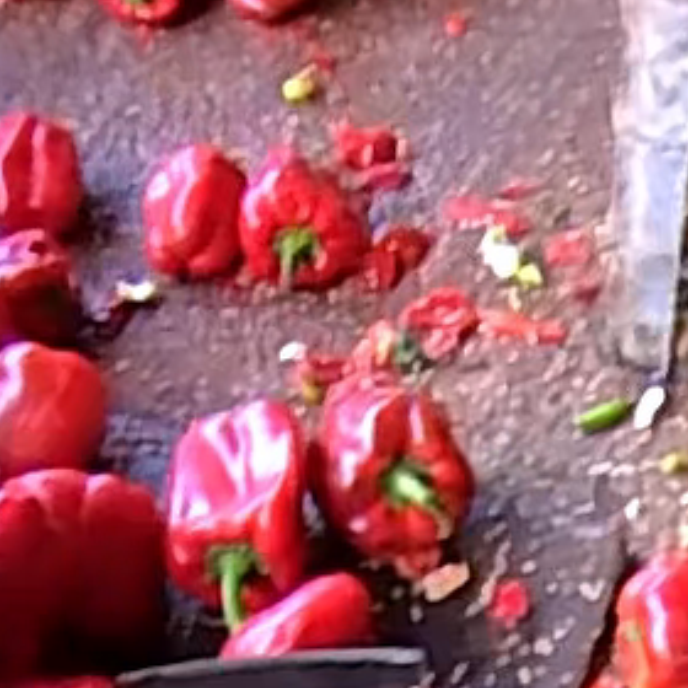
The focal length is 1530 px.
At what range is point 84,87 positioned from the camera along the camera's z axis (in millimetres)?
1391

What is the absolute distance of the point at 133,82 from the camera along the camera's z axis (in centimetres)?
138.6

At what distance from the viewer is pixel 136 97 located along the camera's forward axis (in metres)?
1.369

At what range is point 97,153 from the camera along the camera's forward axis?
4.320ft

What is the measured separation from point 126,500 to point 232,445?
0.075 metres

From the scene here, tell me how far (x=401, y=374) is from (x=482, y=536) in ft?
0.577

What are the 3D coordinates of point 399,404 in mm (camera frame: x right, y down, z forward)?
(30, 34, 855)

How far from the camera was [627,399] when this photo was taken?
3.288ft

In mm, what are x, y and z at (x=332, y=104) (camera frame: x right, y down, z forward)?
(-11, -200, 1320)

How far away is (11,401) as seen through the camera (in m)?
0.918

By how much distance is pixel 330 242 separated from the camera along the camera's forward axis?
1.109m

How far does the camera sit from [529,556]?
0.883 metres

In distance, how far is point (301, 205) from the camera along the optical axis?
1089 mm

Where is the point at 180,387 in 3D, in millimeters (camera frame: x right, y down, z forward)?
(-113, 30, 1053)
